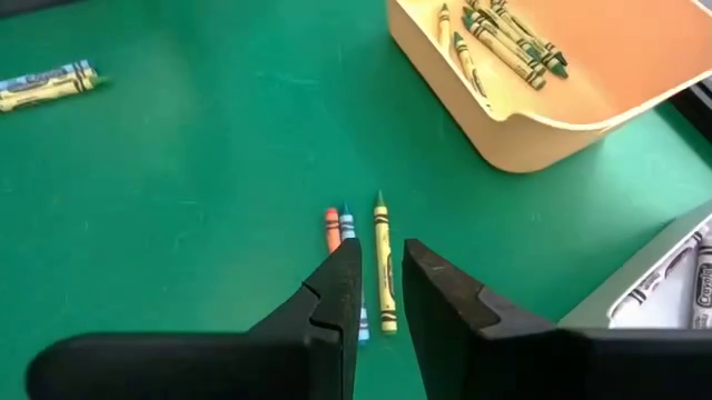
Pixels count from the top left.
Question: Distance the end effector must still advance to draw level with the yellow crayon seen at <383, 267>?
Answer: 3.8 in along the approach axis.

